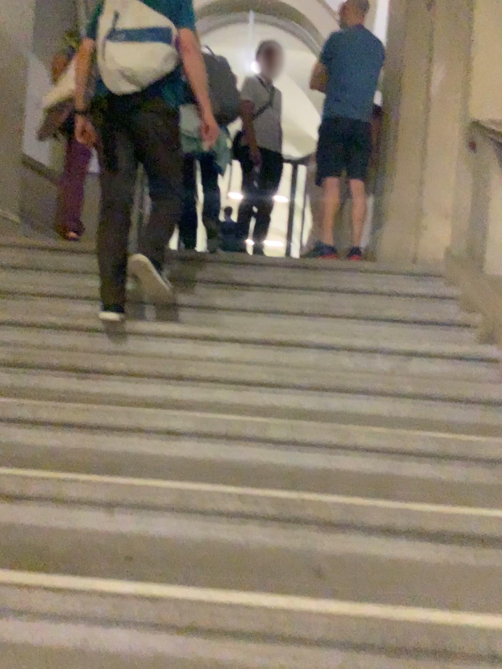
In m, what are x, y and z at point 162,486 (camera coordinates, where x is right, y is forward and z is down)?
(-0.28, 1.73, 0.50)

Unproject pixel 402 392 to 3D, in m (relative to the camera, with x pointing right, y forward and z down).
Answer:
(0.66, 2.37, 0.28)

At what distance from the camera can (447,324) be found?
294cm

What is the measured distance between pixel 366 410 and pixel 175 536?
1.00m

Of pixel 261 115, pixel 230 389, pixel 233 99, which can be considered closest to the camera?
pixel 230 389

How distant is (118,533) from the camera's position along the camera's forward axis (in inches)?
62.4

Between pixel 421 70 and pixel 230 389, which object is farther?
pixel 421 70

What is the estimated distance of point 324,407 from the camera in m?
2.24

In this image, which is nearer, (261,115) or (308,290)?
(308,290)

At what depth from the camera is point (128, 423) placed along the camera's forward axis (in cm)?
203

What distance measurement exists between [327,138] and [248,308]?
134 centimetres

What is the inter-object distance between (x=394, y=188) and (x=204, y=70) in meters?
1.54

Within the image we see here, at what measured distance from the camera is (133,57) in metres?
2.37

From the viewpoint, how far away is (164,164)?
2.46m

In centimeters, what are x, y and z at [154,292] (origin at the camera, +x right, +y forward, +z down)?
(-42, 241, -15)

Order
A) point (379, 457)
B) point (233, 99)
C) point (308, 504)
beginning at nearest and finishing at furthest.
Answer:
point (308, 504), point (379, 457), point (233, 99)

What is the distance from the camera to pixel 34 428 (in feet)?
6.35

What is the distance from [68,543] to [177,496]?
34 centimetres

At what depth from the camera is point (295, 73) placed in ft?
15.3

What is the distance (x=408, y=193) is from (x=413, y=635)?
10.1 ft

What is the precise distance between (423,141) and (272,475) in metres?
2.64

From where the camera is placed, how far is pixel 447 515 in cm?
164
